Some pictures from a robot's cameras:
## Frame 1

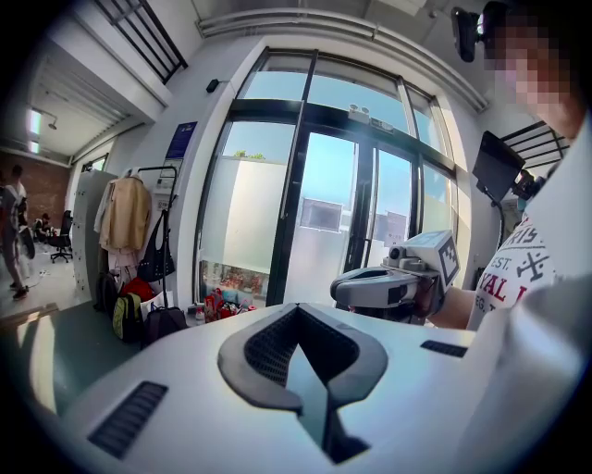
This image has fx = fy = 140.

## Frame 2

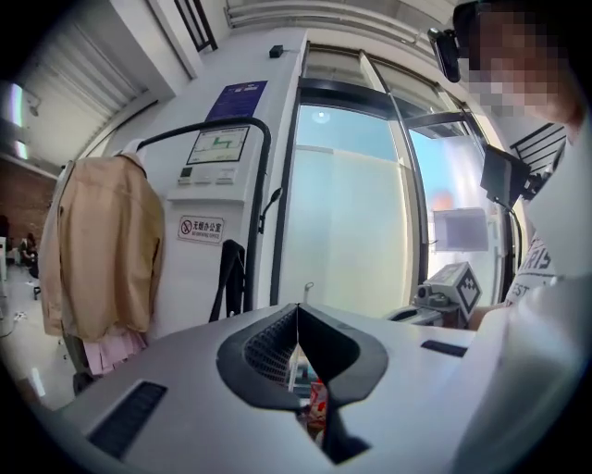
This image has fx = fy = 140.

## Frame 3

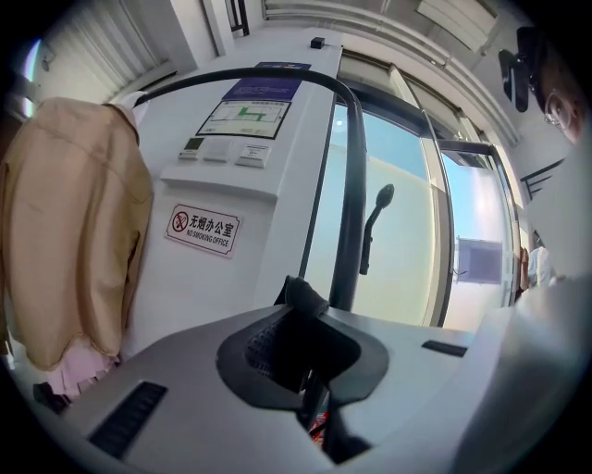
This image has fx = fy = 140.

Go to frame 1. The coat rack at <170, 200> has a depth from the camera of 3 ft.
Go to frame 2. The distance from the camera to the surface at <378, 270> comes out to 3 ft.
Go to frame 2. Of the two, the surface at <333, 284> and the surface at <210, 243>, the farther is the surface at <333, 284>.
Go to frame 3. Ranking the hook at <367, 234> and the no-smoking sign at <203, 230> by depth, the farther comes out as the no-smoking sign.
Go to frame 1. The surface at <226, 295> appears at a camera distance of 5 ft.
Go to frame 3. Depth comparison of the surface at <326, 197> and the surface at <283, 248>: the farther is the surface at <326, 197>.
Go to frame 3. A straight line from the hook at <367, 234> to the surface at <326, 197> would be 2 ft long.
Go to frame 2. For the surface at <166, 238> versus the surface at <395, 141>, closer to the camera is the surface at <166, 238>.
